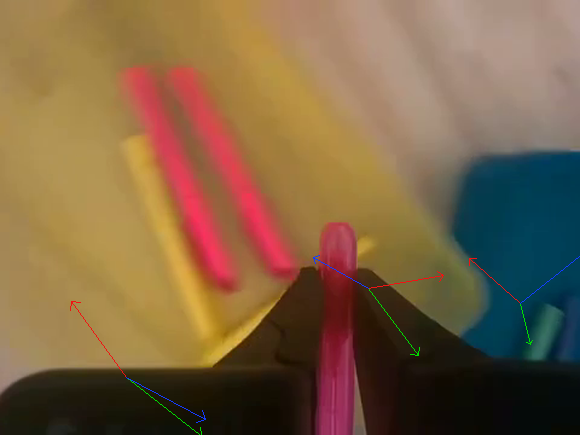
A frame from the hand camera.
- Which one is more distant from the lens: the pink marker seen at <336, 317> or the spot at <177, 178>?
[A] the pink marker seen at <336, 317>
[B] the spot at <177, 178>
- B
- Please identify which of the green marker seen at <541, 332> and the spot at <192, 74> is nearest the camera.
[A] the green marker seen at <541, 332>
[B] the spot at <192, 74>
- B
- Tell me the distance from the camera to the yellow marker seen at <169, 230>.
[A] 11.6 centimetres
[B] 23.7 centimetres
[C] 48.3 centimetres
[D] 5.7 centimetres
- B
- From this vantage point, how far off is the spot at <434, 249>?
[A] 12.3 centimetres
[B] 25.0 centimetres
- B
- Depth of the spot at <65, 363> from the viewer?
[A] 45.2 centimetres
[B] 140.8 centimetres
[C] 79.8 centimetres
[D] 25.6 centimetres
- D
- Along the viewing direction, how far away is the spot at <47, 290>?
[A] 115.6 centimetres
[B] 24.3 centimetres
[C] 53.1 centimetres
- B
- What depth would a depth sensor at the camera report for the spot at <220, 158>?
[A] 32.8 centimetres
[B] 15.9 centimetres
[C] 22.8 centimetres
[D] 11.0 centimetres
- C
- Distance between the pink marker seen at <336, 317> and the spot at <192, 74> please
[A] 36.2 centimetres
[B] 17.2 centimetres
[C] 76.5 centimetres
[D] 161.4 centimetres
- B
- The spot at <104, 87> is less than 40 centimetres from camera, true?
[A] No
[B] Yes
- B
